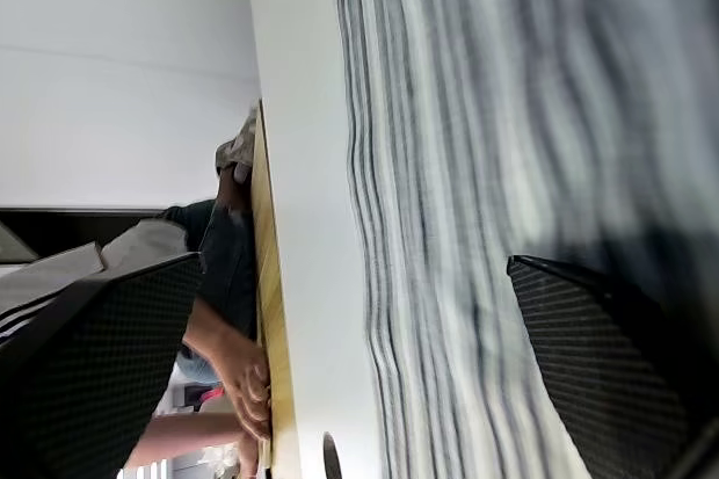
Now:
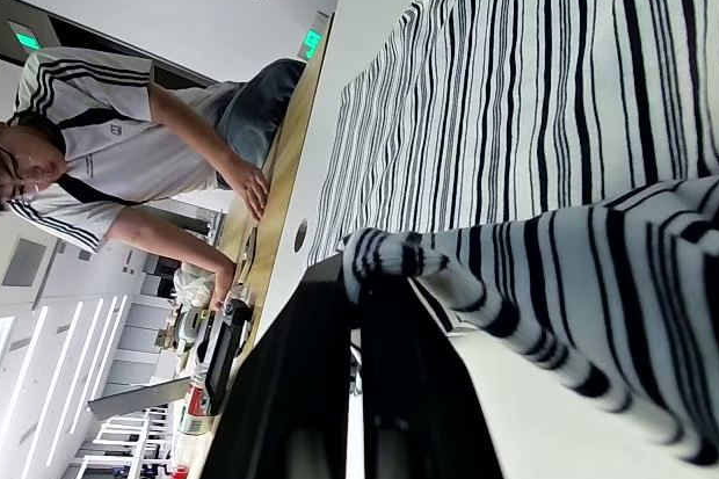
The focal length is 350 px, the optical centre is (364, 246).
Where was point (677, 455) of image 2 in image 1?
out of view
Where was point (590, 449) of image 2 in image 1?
out of view
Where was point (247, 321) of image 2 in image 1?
out of view
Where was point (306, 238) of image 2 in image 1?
out of view
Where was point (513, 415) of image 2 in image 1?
out of view
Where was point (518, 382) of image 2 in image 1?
out of view
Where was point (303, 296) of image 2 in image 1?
on the gripper
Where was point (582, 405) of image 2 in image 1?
out of view
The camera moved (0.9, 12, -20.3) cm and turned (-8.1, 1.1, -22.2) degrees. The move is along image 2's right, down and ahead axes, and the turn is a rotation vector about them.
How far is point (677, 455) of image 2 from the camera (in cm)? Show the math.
In image 1: out of view, so can't triangulate
Depth: about 8.6 cm
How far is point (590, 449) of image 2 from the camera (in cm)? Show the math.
In image 1: out of view, so can't triangulate
Depth: about 10.2 cm
